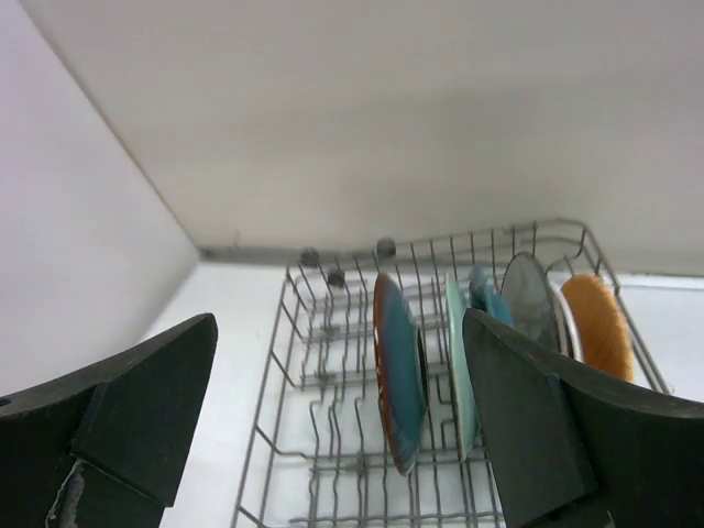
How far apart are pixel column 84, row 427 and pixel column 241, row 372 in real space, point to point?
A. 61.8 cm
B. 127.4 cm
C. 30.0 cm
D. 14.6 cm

A

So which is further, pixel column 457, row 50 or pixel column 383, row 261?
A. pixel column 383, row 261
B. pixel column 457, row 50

A

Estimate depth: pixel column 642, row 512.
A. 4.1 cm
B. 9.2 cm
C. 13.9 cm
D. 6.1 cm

D

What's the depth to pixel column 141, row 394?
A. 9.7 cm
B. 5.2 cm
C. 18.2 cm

A

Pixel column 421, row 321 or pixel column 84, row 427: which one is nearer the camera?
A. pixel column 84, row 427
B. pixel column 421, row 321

A

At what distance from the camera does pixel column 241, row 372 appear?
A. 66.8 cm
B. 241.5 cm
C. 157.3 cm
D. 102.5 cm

A

